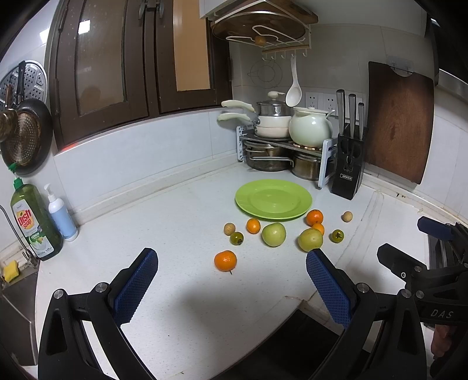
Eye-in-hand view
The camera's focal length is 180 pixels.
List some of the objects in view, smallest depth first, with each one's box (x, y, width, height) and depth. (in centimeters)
- orange tangerine: [214, 250, 23, 22], 29.8 cm
- green apple: [298, 228, 25, 24], 31.6 cm
- small green fruit: [330, 229, 15, 14], 33.6 cm
- green apple: [261, 222, 25, 25], 34.0 cm
- small green fruit: [230, 232, 14, 13], 36.1 cm
- orange tangerine: [306, 209, 18, 18], 38.5 cm
- orange tangerine: [246, 218, 15, 16], 38.9 cm
- black knife block: [331, 124, 36, 76], 42.7 cm
- green plate: [235, 179, 77, 41], 51.5 cm
- white ladle: [285, 54, 17, 53], 57.1 cm

